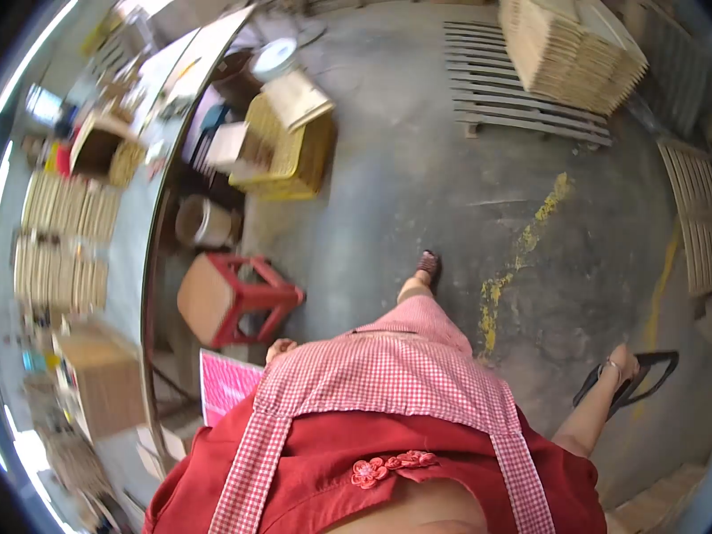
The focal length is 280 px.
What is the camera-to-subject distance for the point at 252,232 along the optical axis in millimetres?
1466

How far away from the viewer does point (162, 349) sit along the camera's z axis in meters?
1.263

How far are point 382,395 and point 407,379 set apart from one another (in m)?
0.027

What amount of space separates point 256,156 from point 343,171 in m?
0.472

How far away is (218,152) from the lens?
1001 mm

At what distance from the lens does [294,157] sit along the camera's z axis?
1.166 meters

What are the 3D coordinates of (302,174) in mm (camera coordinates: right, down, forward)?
(-279, -475, 1348)

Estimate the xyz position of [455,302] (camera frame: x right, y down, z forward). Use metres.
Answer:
(0.462, 0.166, 1.216)

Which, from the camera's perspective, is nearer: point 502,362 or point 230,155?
point 230,155

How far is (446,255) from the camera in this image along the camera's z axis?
123.6cm

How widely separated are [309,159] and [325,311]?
80.3cm

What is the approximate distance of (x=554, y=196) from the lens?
111.4 cm

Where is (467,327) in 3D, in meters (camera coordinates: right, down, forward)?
(0.516, 0.284, 1.186)

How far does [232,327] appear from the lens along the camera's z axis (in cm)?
101.1

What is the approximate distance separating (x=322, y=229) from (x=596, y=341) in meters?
1.604

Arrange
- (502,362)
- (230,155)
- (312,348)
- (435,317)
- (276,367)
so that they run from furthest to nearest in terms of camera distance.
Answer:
1. (502,362)
2. (230,155)
3. (435,317)
4. (312,348)
5. (276,367)

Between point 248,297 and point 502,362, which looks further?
point 502,362

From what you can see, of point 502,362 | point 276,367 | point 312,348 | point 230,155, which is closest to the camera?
point 276,367

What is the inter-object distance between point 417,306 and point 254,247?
110.0 centimetres

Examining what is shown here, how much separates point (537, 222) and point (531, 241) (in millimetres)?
109

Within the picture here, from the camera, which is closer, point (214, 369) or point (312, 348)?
point (312, 348)

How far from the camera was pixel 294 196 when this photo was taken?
1380mm

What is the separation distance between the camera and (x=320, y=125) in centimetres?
137.0
